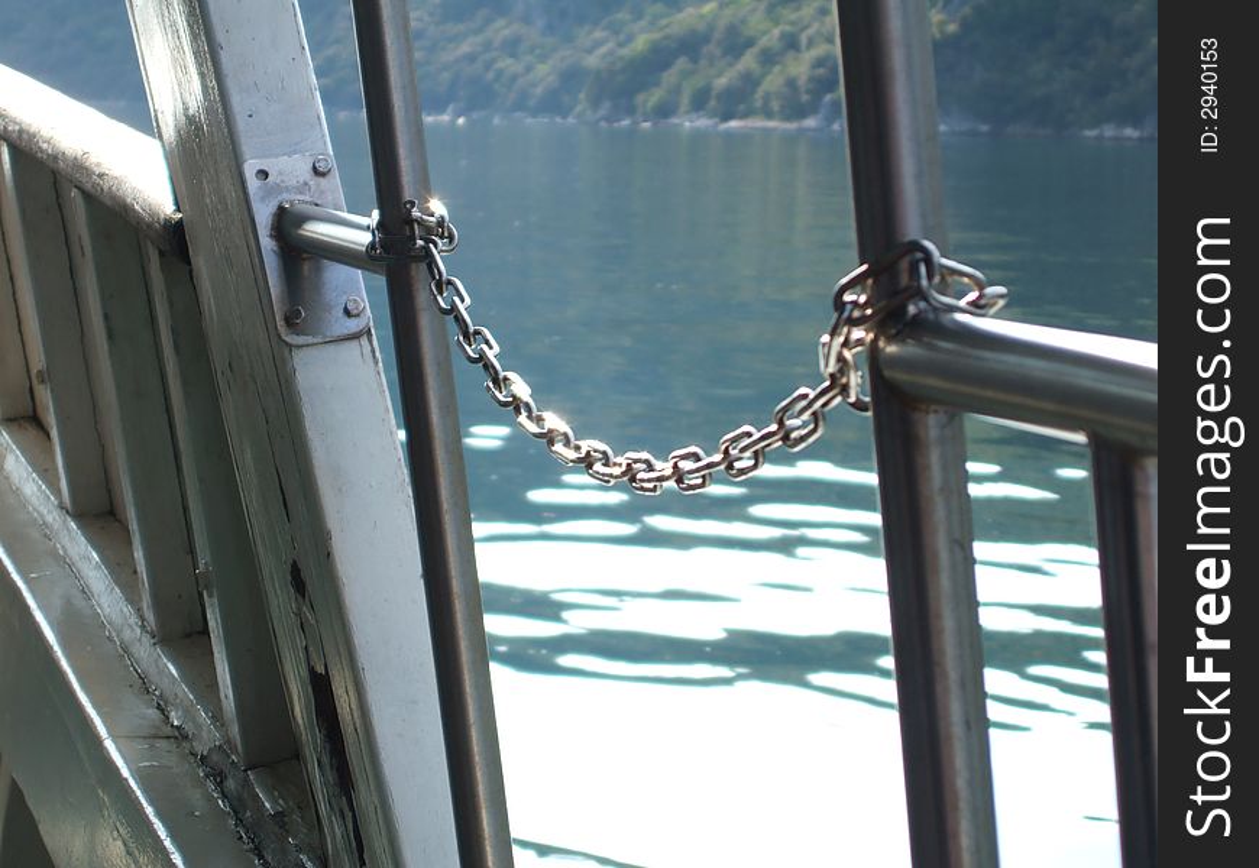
How far away does the metal bracket plate sit from the point where this was shot?
It's about 1.98 meters away.

How broad is the metal bracket plate?
0.08 meters or so.

Quick question, how long is the metal bracket plate?
About 0.16 meters, I think.

